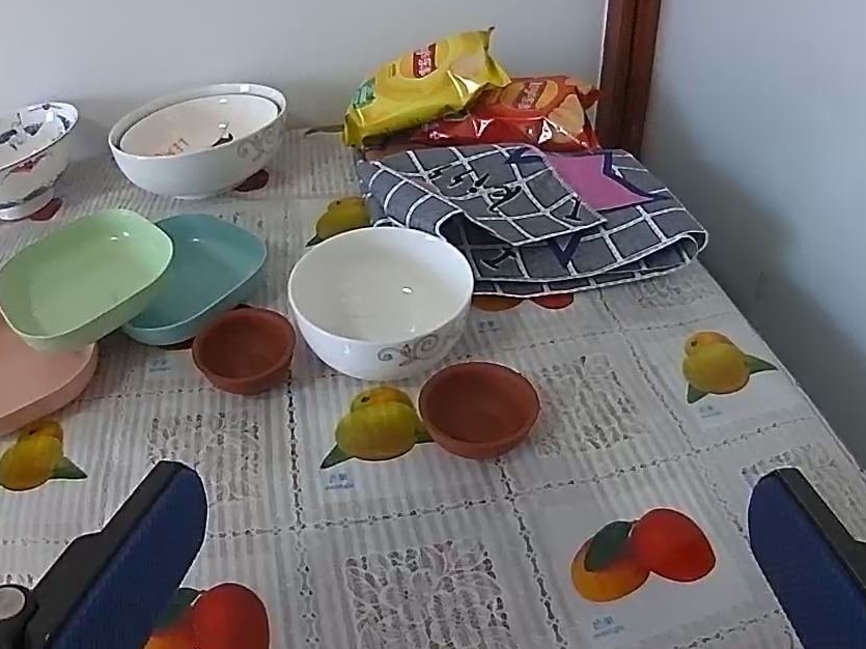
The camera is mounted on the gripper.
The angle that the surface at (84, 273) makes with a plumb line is 77°.
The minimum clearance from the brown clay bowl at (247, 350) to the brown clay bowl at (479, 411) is 4 in.
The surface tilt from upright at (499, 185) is 71°.
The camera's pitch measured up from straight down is 48°.
